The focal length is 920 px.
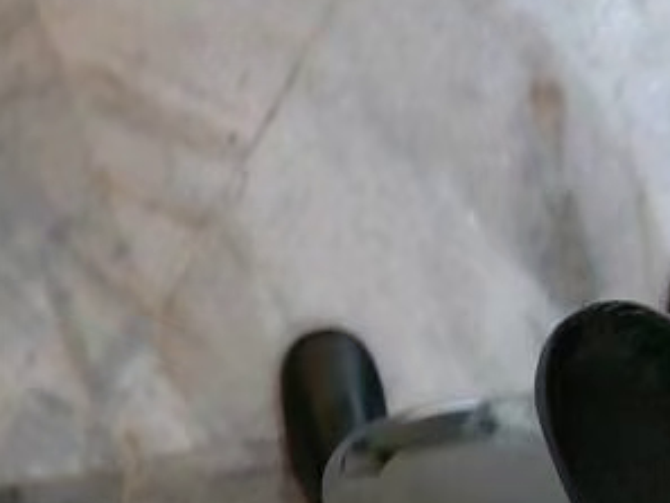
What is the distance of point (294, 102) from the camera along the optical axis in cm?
62.6

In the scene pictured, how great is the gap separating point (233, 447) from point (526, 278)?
0.231m

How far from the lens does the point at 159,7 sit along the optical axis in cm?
61.3

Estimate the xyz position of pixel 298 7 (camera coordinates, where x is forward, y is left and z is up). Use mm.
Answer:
(624, 25, 163)

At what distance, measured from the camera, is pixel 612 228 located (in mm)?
655

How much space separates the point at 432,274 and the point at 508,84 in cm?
13.6

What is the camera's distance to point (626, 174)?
0.654 metres

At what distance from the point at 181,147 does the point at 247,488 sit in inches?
9.42

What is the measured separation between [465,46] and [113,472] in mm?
377

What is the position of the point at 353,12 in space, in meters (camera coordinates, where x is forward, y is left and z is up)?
(0.628, -0.011, 0.159)

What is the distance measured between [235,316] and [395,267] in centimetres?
11.4

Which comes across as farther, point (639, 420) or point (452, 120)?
point (452, 120)

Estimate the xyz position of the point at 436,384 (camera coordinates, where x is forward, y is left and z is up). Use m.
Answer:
(0.646, -0.068, -0.092)

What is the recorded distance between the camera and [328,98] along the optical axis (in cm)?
62.9

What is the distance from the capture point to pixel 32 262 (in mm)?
612

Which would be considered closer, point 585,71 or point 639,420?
point 639,420

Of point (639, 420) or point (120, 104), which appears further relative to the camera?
point (120, 104)

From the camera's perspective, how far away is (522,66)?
64.3cm

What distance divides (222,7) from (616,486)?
1.860ft

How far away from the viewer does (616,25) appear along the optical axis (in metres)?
0.649

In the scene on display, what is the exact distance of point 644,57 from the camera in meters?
0.652
